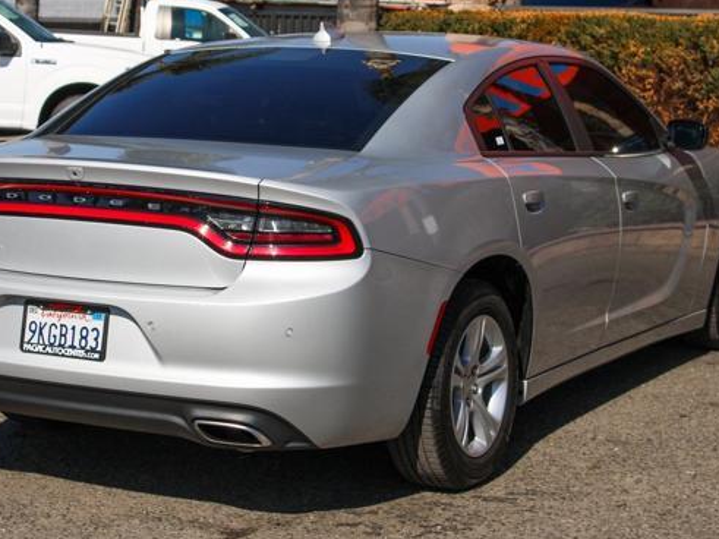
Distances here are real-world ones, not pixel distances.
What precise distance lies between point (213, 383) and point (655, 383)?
342cm

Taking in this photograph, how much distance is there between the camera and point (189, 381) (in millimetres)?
5014

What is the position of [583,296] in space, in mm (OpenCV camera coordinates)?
(898, 109, 6500)

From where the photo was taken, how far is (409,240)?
5.24m

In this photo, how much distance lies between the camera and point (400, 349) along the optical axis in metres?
5.23

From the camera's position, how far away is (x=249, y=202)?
16.3 feet

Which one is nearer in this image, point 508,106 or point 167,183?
point 167,183

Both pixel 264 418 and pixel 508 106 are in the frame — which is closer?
pixel 264 418

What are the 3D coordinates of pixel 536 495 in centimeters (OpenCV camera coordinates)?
(64, 81, 582)

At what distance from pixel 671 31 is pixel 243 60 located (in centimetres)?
640

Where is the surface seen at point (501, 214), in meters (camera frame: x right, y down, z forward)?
(0.51, -0.20, 5.82)

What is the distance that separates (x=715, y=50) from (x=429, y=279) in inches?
280

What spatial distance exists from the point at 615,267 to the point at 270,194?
2.22 m

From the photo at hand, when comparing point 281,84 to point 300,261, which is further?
point 281,84

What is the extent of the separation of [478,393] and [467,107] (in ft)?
3.56

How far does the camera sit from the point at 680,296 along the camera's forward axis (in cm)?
761

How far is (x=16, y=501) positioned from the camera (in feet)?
18.2

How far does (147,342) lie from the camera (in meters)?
5.07

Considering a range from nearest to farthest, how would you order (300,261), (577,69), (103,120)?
1. (300,261)
2. (103,120)
3. (577,69)

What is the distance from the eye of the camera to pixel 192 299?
16.4ft

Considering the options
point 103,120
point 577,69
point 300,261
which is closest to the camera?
point 300,261

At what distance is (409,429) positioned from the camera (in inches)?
218

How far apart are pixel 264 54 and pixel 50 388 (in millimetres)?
1897
